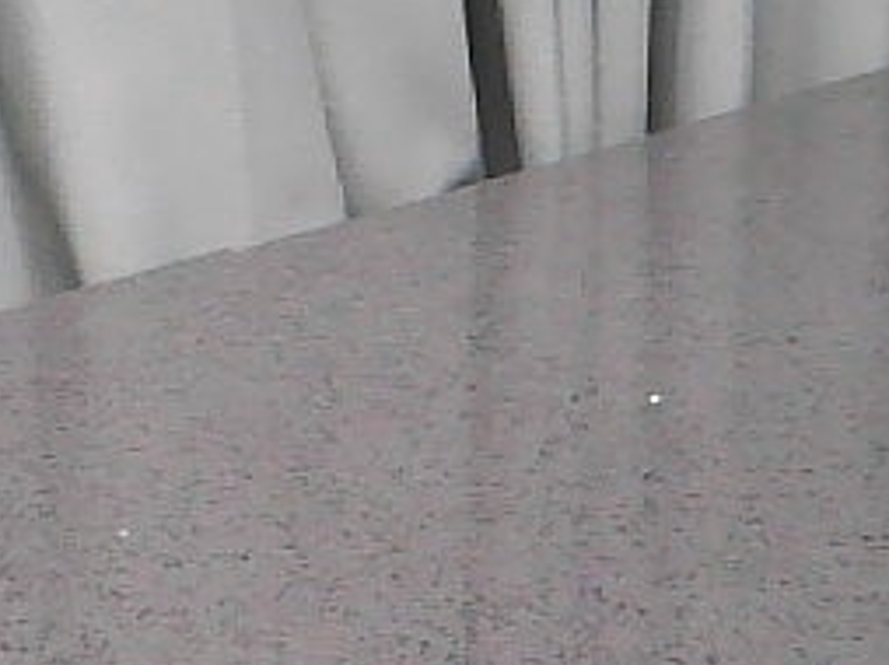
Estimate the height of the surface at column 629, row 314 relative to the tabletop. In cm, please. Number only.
0.0
